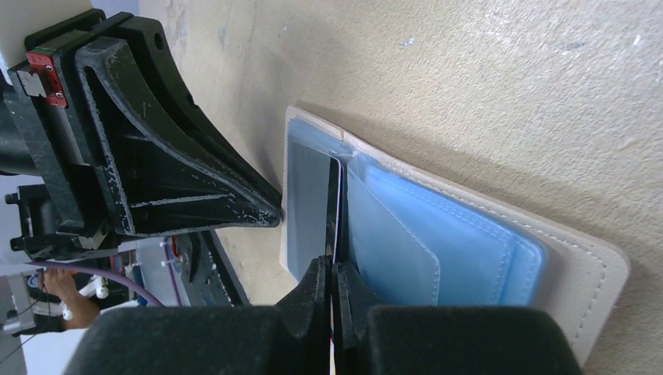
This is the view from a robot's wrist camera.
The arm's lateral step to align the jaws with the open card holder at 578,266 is 2.5 inches to the right.
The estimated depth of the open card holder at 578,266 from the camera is 3.4 inches.
